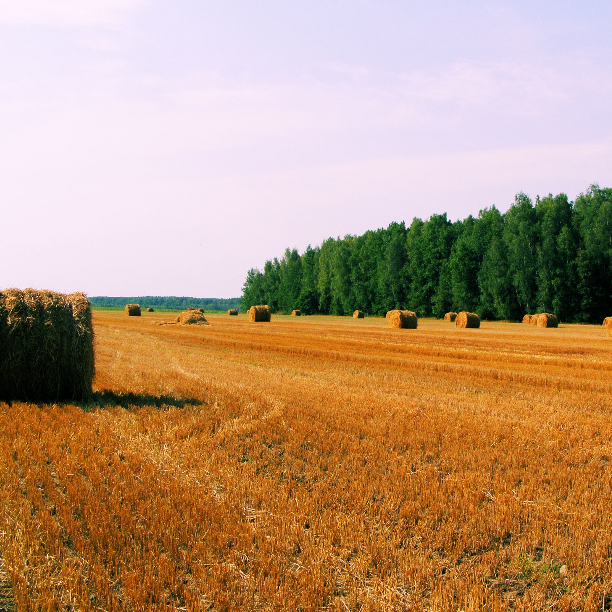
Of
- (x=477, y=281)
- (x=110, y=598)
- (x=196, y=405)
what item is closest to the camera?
(x=110, y=598)

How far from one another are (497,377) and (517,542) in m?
9.68

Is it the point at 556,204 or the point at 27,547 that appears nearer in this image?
the point at 27,547

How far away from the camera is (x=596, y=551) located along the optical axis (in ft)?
14.1

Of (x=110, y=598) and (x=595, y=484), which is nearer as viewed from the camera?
(x=110, y=598)

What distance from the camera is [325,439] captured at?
7.27 meters

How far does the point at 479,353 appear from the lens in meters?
19.0

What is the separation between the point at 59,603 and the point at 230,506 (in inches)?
69.0

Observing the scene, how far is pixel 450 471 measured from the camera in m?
6.23

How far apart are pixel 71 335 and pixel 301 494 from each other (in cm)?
683

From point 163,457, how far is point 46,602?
2.93 metres

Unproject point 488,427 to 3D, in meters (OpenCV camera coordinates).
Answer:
(2.68, 1.78, 8.00)

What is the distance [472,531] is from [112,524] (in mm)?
3026

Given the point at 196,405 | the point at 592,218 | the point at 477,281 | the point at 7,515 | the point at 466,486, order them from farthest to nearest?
the point at 477,281, the point at 592,218, the point at 196,405, the point at 466,486, the point at 7,515

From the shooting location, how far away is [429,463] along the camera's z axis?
6.38m

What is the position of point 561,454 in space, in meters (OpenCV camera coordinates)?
(3.20, 1.86, 6.82)

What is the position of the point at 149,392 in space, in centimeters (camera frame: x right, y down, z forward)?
(-312, 172, 1077)

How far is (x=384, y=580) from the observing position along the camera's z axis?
3.84 m

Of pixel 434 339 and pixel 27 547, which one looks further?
pixel 434 339

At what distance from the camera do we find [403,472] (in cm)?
597

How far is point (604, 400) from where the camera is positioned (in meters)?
10.5

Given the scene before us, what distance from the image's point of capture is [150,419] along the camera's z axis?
8.28m

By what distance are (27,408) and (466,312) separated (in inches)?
1455
